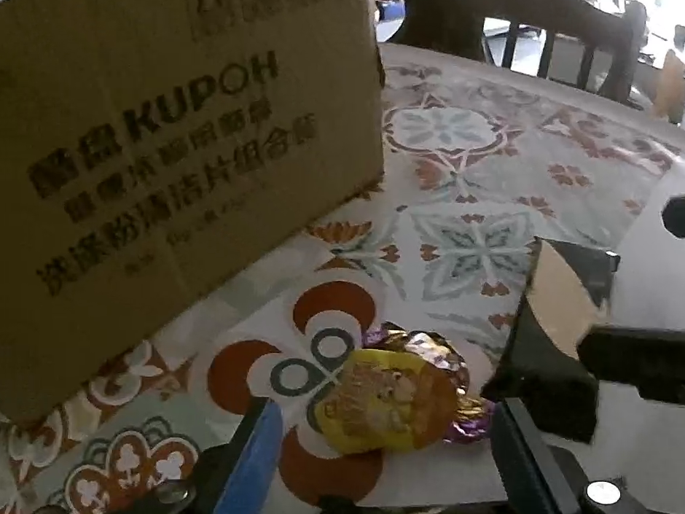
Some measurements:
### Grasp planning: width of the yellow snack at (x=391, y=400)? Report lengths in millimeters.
31 millimeters.

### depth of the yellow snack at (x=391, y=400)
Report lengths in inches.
5 inches.

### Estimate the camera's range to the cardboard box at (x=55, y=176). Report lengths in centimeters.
11 centimeters.

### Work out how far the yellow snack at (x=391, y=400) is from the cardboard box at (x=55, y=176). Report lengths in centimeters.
13 centimeters.

